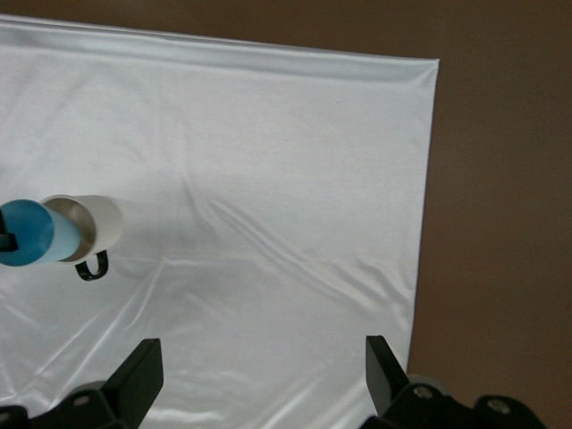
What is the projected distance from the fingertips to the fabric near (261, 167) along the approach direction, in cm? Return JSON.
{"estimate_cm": 35.2}
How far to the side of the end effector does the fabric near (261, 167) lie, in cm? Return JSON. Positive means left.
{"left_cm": 2.5}
